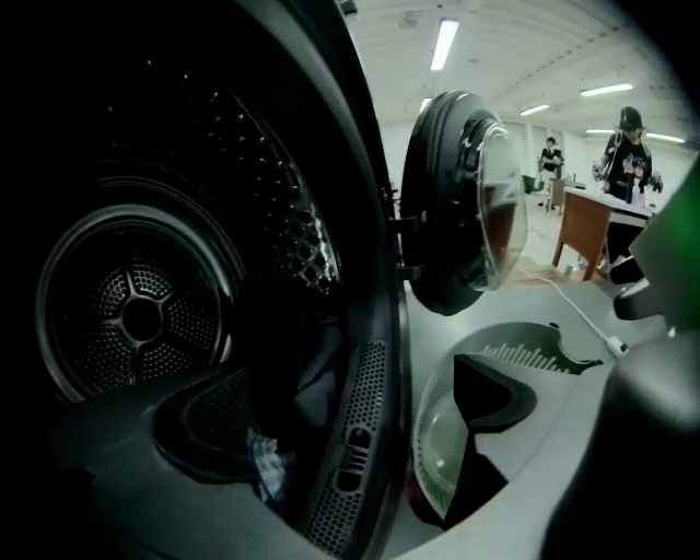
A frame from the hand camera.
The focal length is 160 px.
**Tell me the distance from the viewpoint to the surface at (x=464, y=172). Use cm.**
16.1 cm.

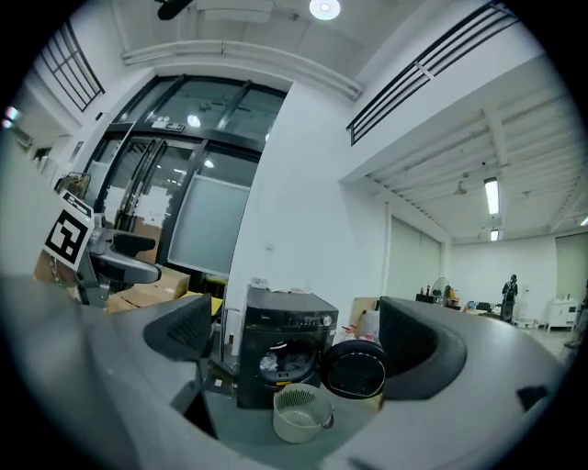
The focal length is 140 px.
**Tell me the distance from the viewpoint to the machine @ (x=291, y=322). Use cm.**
70.6 cm.

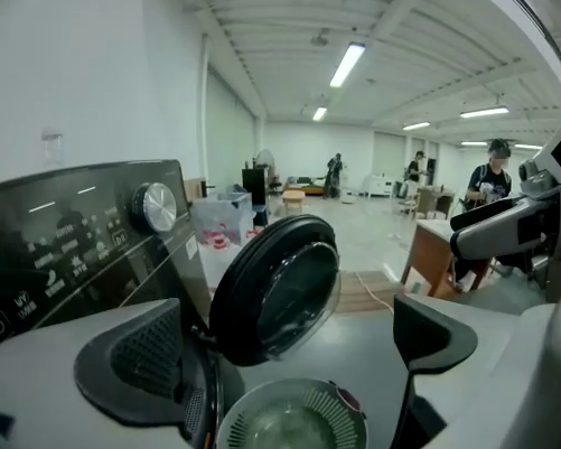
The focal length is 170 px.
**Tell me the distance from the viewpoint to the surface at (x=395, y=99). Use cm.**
280.7 cm.

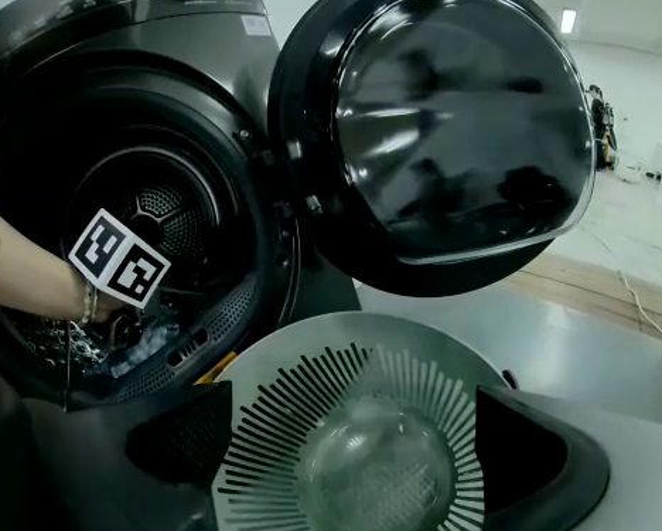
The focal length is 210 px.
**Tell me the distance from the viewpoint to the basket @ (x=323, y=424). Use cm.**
37.7 cm.

